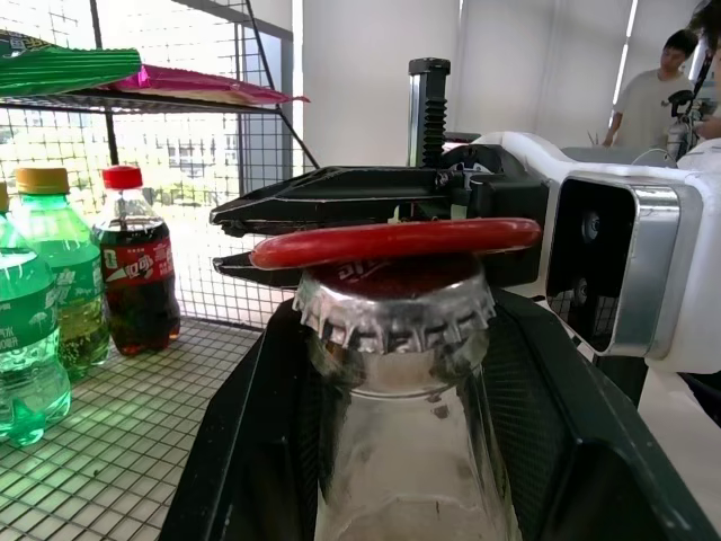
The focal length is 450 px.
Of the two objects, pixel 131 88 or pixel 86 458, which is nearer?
pixel 131 88

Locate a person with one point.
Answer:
[659,90]

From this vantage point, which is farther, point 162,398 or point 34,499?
point 162,398

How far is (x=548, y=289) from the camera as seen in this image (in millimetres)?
127

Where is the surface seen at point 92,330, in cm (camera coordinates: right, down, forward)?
(-20.3, 4.4, 33.5)

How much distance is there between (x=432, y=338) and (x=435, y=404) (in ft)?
0.05

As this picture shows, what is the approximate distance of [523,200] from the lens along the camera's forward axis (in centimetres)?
12.6

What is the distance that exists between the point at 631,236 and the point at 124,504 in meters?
0.27

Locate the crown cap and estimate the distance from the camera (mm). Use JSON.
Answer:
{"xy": [395, 310], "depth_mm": 65}

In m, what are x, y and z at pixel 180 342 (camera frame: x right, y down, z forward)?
(-0.165, 0.063, 0.410)

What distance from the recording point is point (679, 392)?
0.35 meters

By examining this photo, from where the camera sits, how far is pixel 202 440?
0.203ft

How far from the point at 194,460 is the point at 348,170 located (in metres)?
0.08

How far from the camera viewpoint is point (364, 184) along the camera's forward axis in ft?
0.41

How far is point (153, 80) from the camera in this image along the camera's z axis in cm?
19.8

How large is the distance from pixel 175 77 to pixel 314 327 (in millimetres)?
187

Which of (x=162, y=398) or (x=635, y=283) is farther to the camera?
(x=162, y=398)

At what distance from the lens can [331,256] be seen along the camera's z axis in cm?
6.5

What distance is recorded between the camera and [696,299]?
9.2 centimetres
